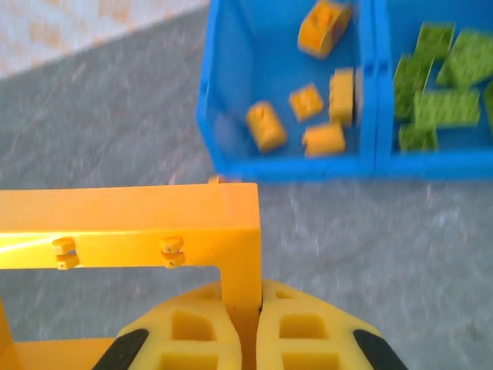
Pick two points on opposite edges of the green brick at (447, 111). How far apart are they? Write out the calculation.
Actual size ≈ 3.6 cm
Edges: (447, 90), (447, 126)
Size in pixels = 126 - 90 = 36 px
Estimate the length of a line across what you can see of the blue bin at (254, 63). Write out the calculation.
Actual size ≈ 15.2 cm
Edges: (199, 90), (376, 90)
Size in pixels = 376 - 199 = 177 px
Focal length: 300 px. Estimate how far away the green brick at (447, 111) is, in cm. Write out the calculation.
Depth = focal length × actual size / size in pixels = 300 × 3.6 / 36 = 30.0 cm
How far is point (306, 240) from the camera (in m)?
0.322
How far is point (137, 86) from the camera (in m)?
0.456
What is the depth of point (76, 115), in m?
0.480
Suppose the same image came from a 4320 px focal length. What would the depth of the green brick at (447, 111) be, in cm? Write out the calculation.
Depth = focal length × actual size / size in pixels = 4320 × 3.6 / 36 = 432.0 cm
